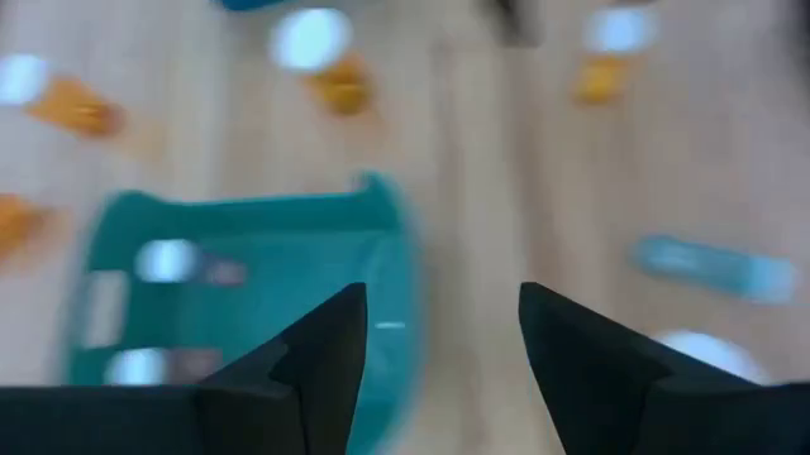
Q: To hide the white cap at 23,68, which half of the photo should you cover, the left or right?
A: left
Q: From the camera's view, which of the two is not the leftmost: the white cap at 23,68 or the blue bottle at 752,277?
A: the blue bottle
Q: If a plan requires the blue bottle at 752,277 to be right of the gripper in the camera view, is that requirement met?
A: yes
